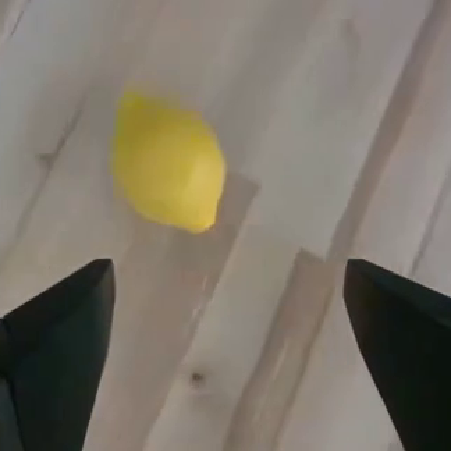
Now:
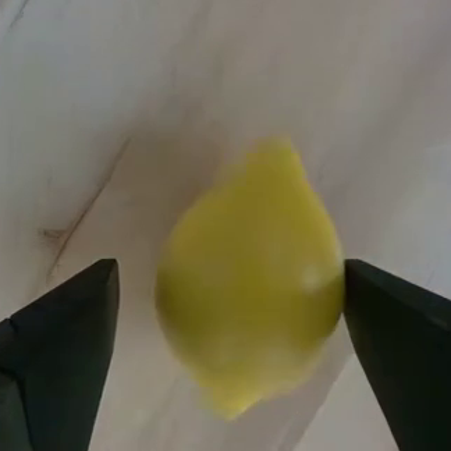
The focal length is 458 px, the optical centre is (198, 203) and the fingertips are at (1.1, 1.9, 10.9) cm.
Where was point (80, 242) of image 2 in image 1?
[61, 165]
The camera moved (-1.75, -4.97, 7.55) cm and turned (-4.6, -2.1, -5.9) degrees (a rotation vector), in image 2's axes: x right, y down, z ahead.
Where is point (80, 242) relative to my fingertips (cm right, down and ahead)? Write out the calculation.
Same point in image 1: (61, 165)
Lens distortion: small
Corrected for the turn = (61, 165) rotated by (4.6, 2.1, 5.9) degrees = (84, 115)
Shift in y = 115 - 242 = -127 px
Pixels from centre = 115 - 203 = -88 px
Depth = (focal length * move down - pixels from centre * move ahead) / shift = (458 * (-4.97) - (-88) * 7.55) / (-127) = (-2276.26 - (-664.4)) / (-127) = -1611.86 / (-127) = 12.7 cm
Right of the camera = (x - centre x) * depth / focal length = (80 - 198) * 12.7 / 458 = -3.3 cm
Down from the camera = (y - centre y) * depth / focal length = (242 - 203) * 12.7 / 458 = 1.1 cm
Offset = (right, down, depth) - fingertips = (-3.3, 1.1, 12.7) - (1.1, 1.9, 10.9) = (-4.4, -0.8, 1.8) cm
Between the fingers? no
